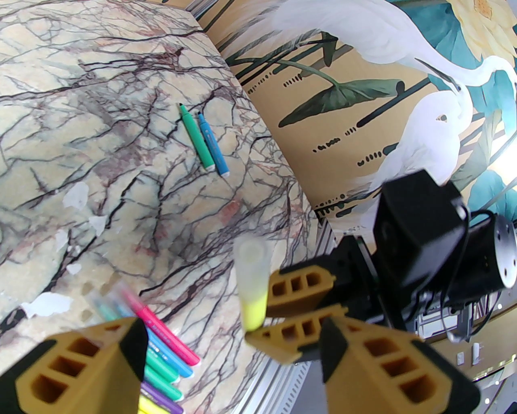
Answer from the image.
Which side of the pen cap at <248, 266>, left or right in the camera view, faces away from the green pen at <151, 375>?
Right

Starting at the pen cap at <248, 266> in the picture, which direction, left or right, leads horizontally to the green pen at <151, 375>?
Left

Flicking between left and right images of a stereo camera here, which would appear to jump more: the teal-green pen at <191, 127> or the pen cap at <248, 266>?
The pen cap

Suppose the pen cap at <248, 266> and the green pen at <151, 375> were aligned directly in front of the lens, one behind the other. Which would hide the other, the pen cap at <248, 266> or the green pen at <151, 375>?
The pen cap

